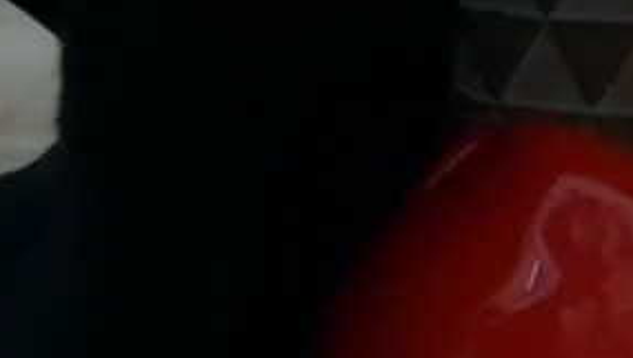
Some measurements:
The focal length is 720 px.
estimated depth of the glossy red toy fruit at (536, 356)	69 mm.
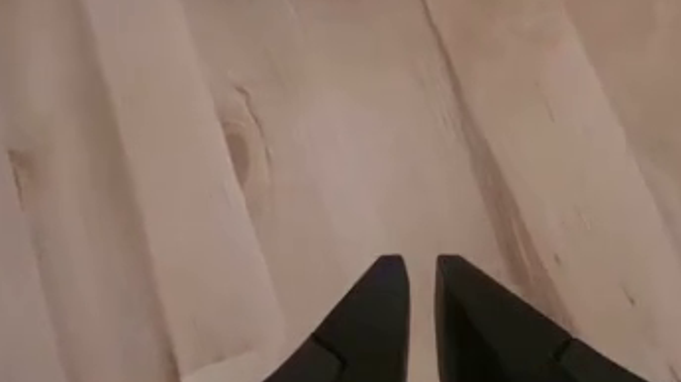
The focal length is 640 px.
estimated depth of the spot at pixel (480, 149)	236 mm.
